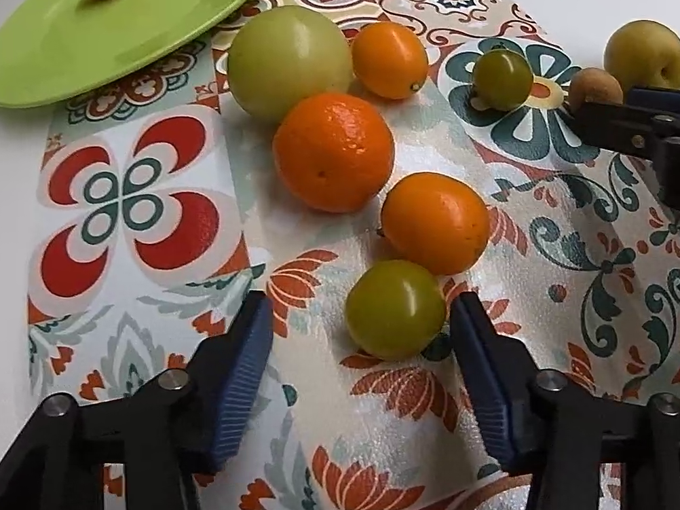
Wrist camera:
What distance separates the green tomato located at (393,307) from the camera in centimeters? 10.9 cm
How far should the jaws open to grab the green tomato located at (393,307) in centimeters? 2.9 cm
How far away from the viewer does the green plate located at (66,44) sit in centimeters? 21.0 cm
